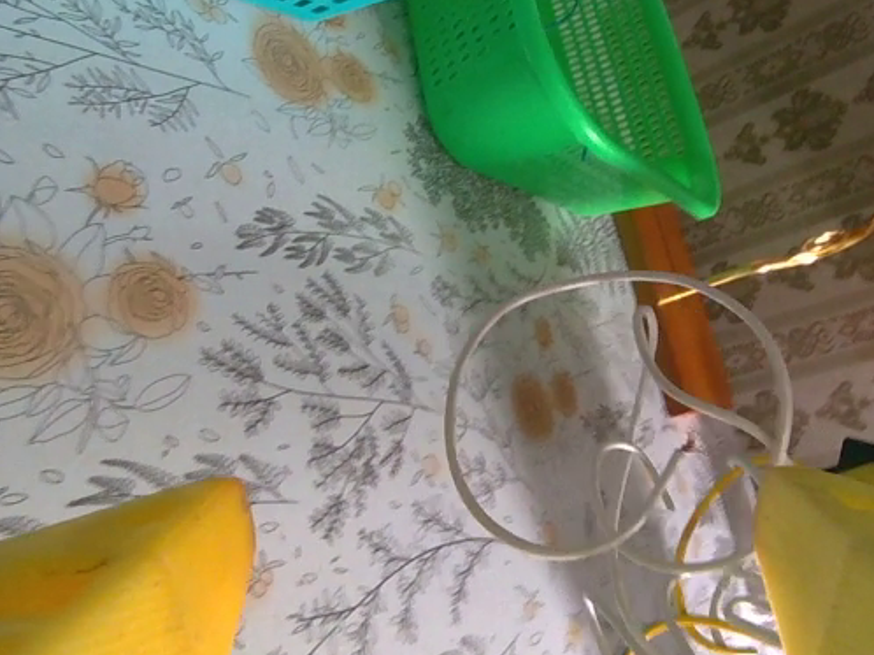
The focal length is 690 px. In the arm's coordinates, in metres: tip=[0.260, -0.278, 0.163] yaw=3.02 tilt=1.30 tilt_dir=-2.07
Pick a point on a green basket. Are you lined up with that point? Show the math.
Green basket: at (557, 85)
Spot straight below the gripper: (21, 627)
Offset right in the image ≈ 0.102 m
Offset up in the image ≈ 0.226 m
Image right, in the arm's axes = (cos(yaw), sin(yaw)) = (cos(3.02), sin(3.02)) = (-0.993, 0.121)
Image up, in the arm's axes = (-sin(yaw), cos(yaw)) = (-0.121, -0.993)
Move = offset right · image right + offset up · image up = 0.102 · (-0.993, 0.121) + 0.226 · (-0.121, -0.993) = (-0.129, -0.212) m
New position = tip + move = (0.260, -0.278) + (-0.129, -0.212) = (0.131, -0.490) m
Distance to move = √((-0.129)² + (-0.212)²) = 0.248 m
Lined up (within 0.02 m)? 0.248 ≥ 0.02, so no
